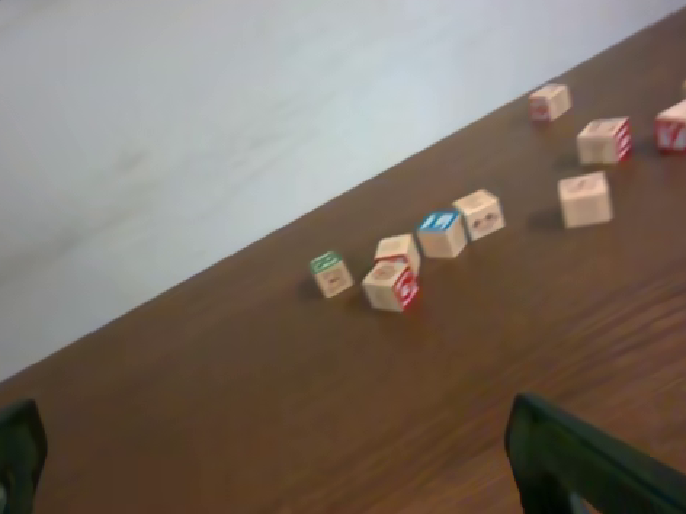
end effector tip to the blue-topped block at <439, 231> distance (metres): 0.348
